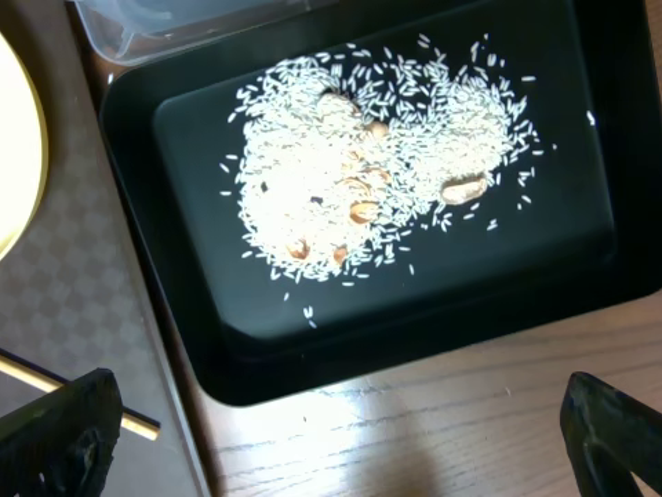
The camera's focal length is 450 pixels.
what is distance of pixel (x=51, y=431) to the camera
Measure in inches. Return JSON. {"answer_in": 2.9}
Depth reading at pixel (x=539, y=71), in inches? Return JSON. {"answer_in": 9.9}
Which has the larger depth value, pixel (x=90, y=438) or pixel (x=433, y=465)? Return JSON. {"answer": "pixel (x=433, y=465)"}
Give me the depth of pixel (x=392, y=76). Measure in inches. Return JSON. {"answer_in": 10.0}
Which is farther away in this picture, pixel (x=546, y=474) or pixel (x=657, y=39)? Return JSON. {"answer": "pixel (x=546, y=474)"}
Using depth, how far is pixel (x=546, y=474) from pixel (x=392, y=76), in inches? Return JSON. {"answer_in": 11.0}
